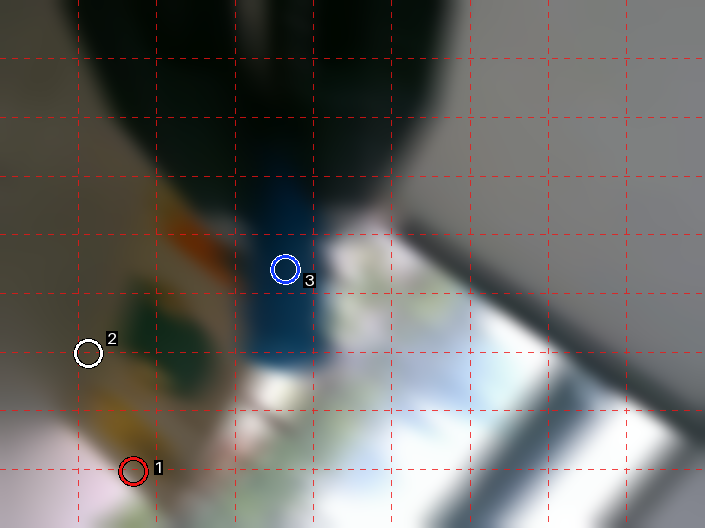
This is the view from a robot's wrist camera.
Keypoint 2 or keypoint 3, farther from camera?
Keypoint 2
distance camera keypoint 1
0.405 meters
